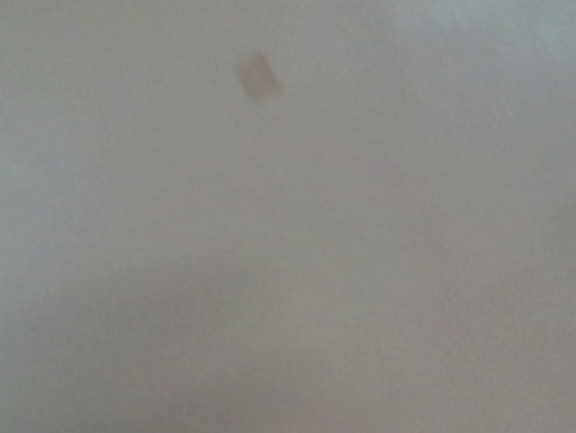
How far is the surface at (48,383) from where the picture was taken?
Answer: about 54.8 centimeters
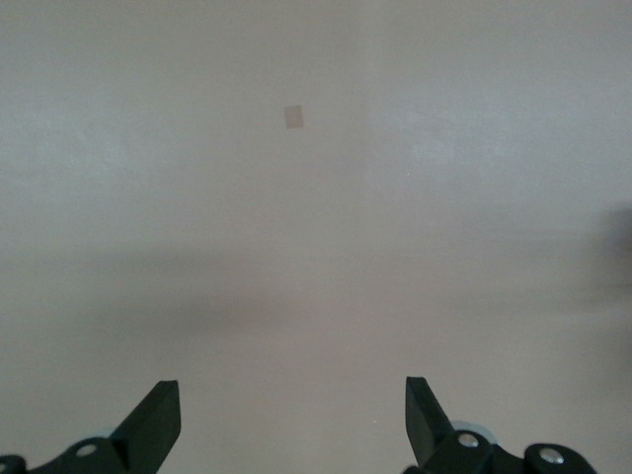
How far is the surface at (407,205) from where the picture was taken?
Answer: about 53.7 centimeters
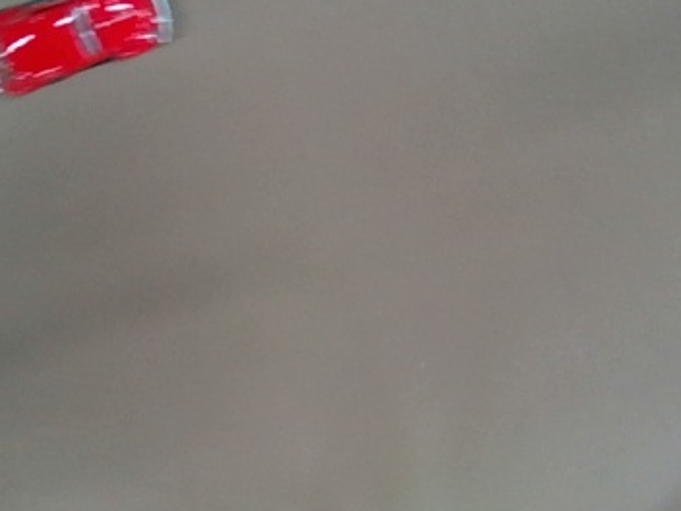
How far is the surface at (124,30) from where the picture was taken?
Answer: about 40.7 centimeters
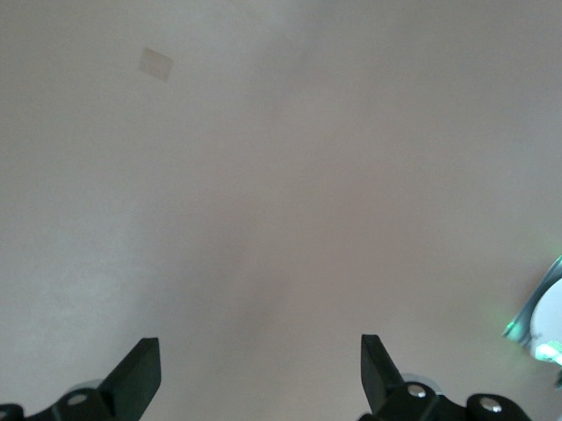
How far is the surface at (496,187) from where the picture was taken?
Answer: about 46.7 centimeters
